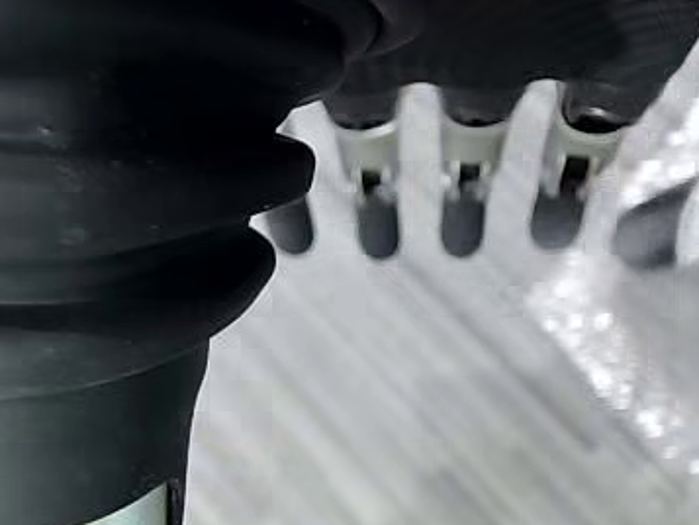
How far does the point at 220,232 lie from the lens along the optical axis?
0.072 metres

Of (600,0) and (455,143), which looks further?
(455,143)

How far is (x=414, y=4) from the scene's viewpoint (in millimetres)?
69

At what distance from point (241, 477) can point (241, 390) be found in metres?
0.114

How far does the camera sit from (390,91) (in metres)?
0.120

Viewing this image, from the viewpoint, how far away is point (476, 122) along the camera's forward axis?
0.471 feet

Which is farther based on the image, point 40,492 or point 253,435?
point 253,435

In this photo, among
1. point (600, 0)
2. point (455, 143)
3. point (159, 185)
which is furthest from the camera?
point (455, 143)

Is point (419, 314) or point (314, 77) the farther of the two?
point (419, 314)

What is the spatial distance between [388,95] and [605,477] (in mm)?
578

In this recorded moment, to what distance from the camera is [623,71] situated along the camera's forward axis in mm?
111

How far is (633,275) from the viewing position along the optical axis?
22.30 inches

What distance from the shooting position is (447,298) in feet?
2.107

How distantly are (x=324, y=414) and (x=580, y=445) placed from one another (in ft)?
0.962

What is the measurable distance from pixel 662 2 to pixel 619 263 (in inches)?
20.84

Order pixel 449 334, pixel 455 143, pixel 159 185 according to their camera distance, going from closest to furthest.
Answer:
pixel 159 185 → pixel 455 143 → pixel 449 334

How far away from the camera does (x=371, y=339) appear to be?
678 mm

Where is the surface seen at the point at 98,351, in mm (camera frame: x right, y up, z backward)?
(-26, -9, -62)

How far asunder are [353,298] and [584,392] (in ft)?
0.890

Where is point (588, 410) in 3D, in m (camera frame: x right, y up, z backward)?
(0.245, -0.151, -0.585)

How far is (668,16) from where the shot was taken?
3.69 inches

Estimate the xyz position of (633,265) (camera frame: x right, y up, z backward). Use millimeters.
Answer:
(277, -3, -566)

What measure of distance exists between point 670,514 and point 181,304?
0.642 meters
